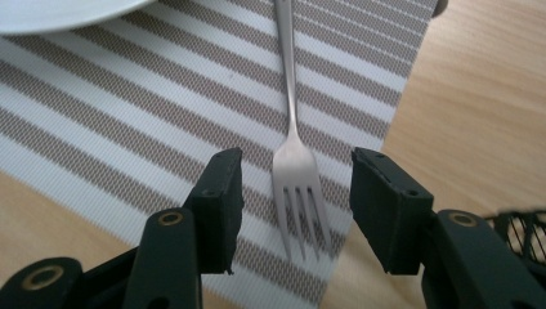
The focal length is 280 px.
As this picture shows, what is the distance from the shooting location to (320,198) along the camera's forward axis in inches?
5.55

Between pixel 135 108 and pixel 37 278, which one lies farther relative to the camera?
pixel 135 108

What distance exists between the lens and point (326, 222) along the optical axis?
5.41 inches

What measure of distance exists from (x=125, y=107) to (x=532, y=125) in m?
0.23

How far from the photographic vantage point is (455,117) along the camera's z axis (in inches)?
6.35

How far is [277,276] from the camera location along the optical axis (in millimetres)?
128

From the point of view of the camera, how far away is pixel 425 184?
14.7 centimetres

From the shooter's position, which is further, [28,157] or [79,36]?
[79,36]

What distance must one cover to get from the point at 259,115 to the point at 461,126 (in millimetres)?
116

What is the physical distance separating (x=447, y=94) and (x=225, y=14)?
5.69 inches

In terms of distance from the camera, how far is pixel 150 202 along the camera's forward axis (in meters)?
0.14

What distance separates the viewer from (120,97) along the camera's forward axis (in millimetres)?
153

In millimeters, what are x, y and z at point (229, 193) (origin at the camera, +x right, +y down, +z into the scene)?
(-12, 11, 77)

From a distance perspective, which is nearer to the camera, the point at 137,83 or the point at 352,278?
the point at 352,278

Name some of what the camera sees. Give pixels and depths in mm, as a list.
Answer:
- striped placemat (130, 108): 151 mm
- silver fork (292, 160): 147 mm

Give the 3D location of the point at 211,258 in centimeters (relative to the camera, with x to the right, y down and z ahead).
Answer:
(-1.6, 2.7, 7.3)

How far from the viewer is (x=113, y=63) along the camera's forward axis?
0.525ft
